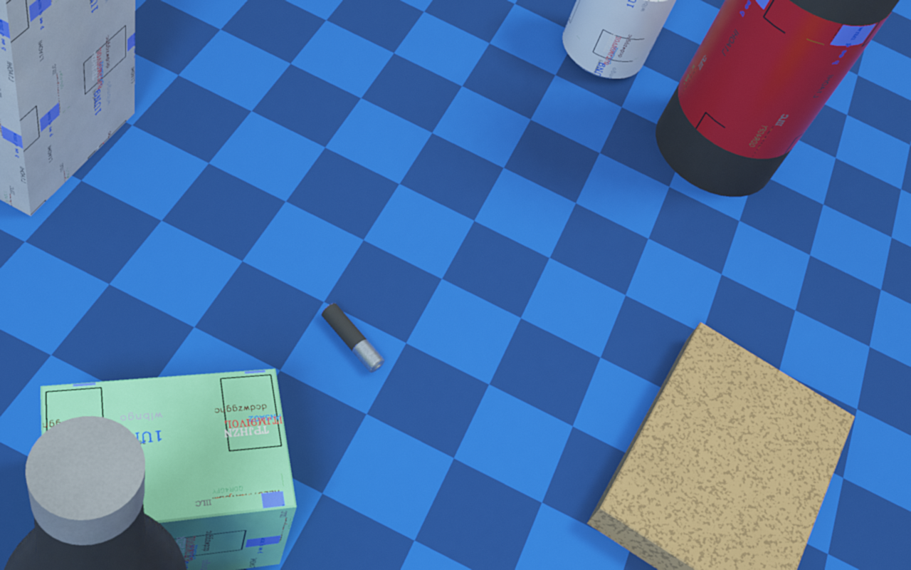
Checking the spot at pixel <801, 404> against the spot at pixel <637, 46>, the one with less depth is the spot at pixel <801, 404>.
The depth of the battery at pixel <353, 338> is 594mm.
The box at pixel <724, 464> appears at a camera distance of 590mm.
